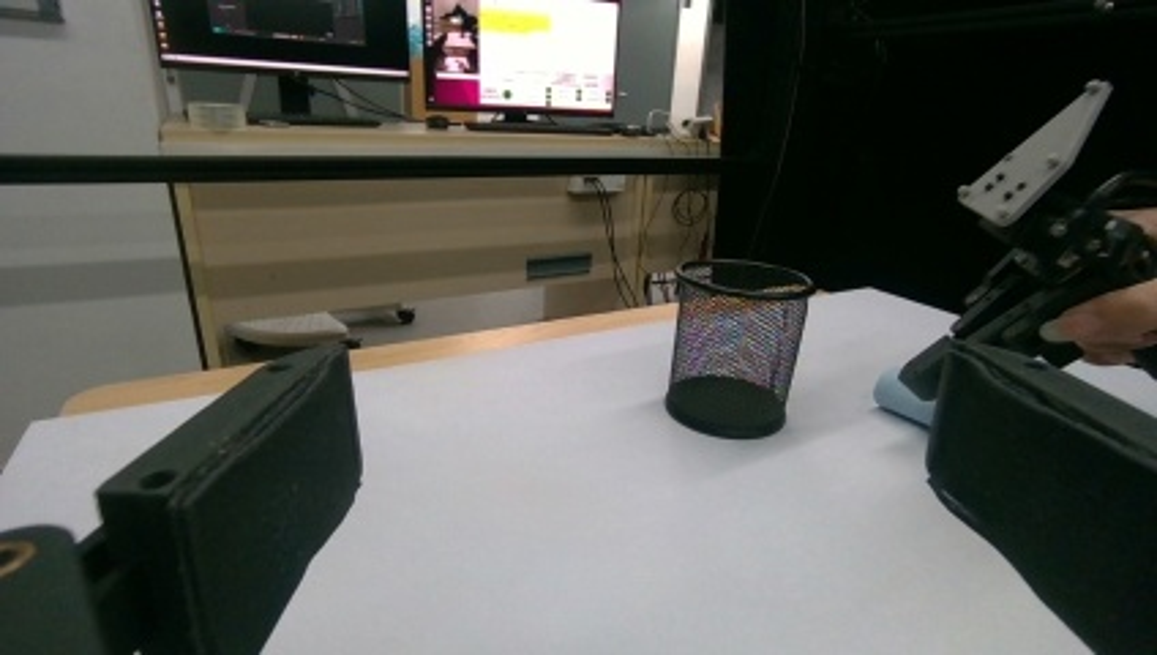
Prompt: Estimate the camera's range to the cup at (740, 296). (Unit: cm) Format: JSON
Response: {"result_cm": 34.6}

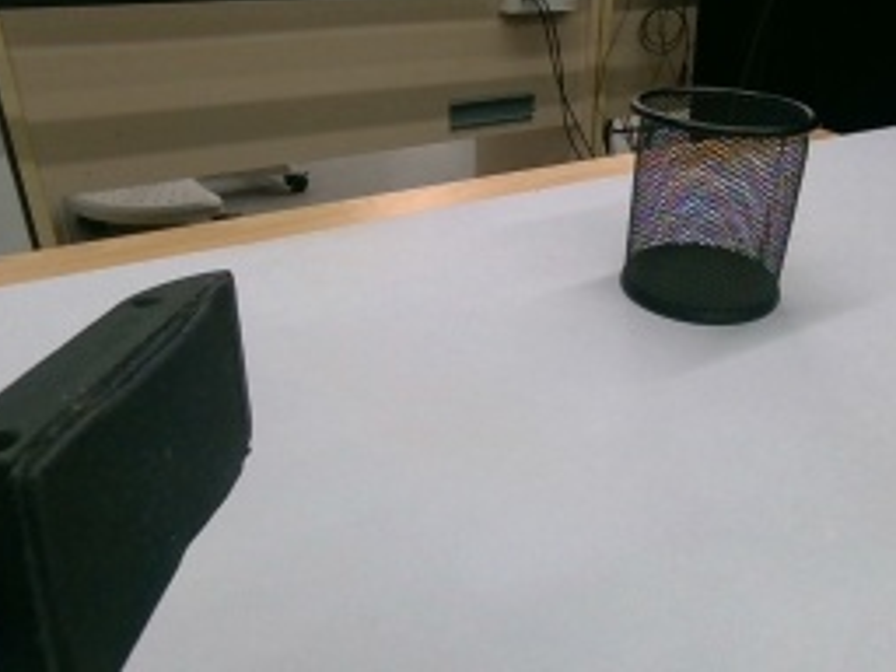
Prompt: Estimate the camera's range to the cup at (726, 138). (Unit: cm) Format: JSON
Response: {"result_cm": 33.1}

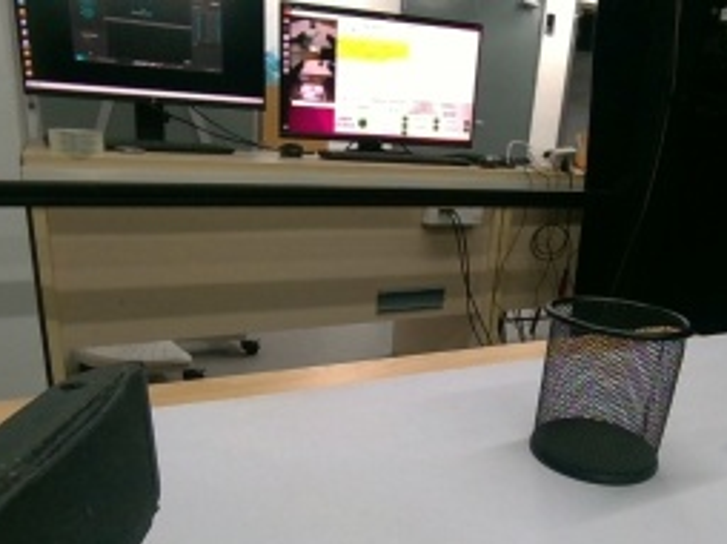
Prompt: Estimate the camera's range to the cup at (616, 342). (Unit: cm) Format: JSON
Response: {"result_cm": 35.3}

